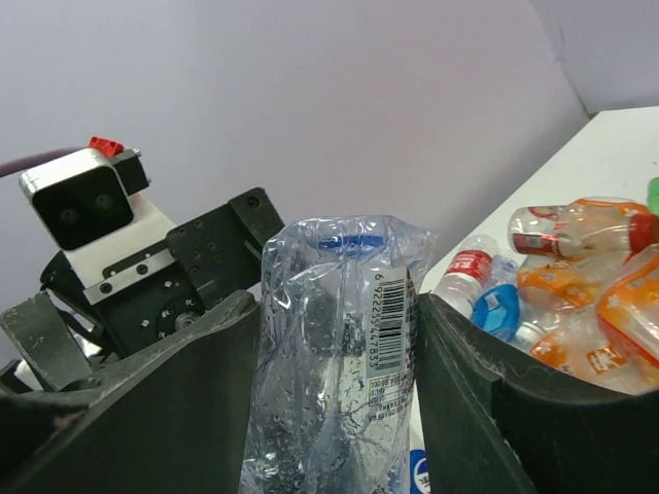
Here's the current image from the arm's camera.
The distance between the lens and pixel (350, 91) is 71 cm.
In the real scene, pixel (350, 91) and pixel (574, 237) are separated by 41 cm, point to point.
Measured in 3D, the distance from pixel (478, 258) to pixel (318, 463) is 53 cm.
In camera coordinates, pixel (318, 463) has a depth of 12 cm.
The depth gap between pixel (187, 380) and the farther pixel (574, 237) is 39 cm.
